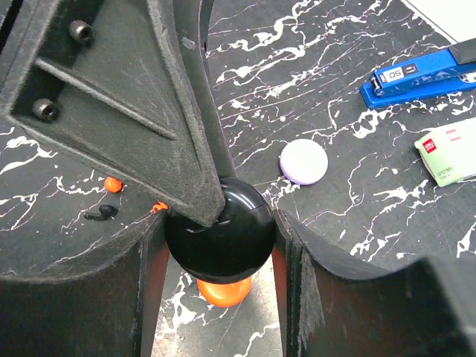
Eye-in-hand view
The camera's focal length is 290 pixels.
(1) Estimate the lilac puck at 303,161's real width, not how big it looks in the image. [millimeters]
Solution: around 49 mm
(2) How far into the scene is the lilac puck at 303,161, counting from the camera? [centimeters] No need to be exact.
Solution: around 30 cm
